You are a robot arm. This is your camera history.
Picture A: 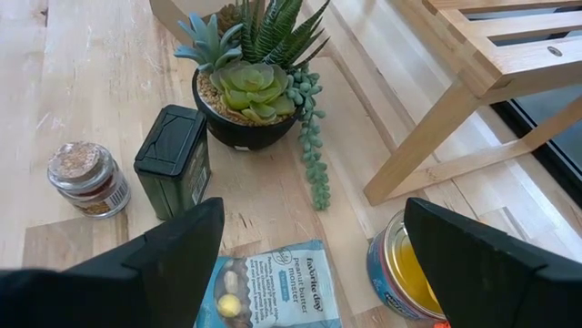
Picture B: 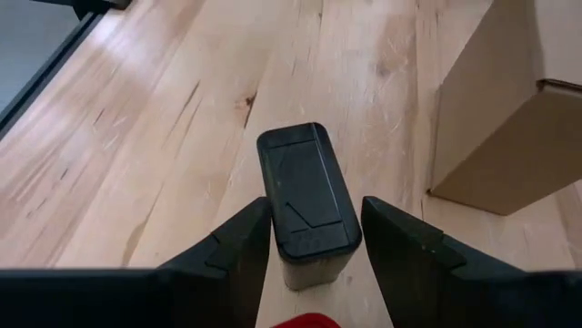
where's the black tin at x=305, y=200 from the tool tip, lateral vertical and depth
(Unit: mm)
Left by 5 millimeters, then up by 6 millimeters, then back by 0 millimeters.
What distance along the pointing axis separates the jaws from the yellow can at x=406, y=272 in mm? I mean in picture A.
About 83 millimeters.
